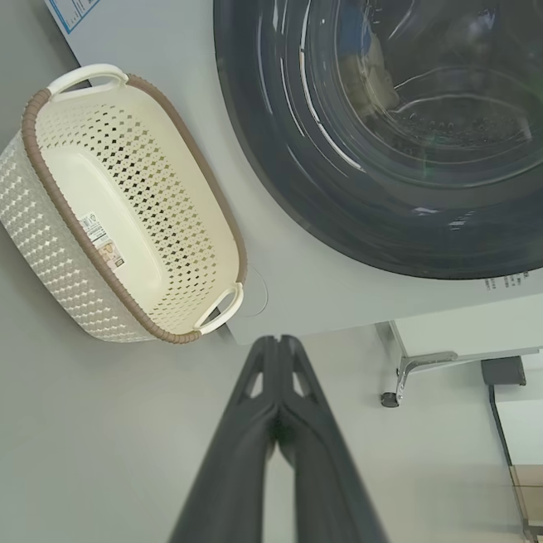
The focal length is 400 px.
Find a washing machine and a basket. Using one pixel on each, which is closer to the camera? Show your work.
Washing machine: pixel (474, 152), depth ~ 43.7 cm
Basket: pixel (106, 196), depth ~ 57.2 cm
Depths: 43.7 < 57.2
Answer: washing machine
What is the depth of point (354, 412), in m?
1.108
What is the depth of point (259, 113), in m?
0.452
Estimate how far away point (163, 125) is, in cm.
52.2
